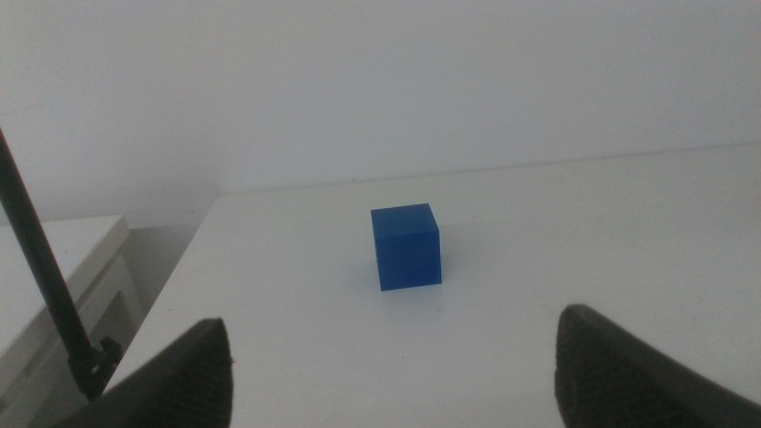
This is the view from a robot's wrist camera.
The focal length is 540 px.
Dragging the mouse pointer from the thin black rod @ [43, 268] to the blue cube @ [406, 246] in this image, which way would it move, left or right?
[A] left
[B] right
B
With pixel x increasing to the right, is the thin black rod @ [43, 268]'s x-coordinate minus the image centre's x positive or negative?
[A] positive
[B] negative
B
